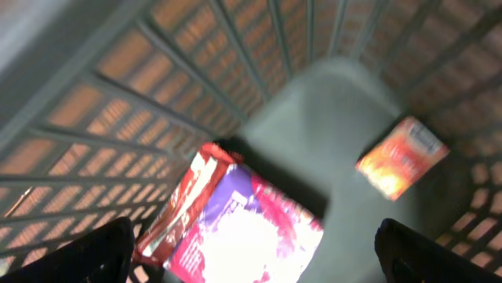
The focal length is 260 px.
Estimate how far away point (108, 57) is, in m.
0.119
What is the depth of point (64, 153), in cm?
14.3
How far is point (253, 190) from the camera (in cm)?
26.1
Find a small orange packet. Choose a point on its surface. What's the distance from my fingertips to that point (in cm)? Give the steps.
Where the fingertips would meet: at (250, 232), depth ≈ 9.5 cm
Small orange packet: at (410, 150), depth ≈ 25.7 cm
Forward = object depth - fingertip depth = 25.7 - 9.5 = 16.2 cm
Right of the fingertips ≈ 16.1 cm
Down from the fingertips ≈ -2.5 cm
Total distance = √(forward² + right² + down²) = √(16.2² + 16.1² + (-2.5)²) = 23.0 cm
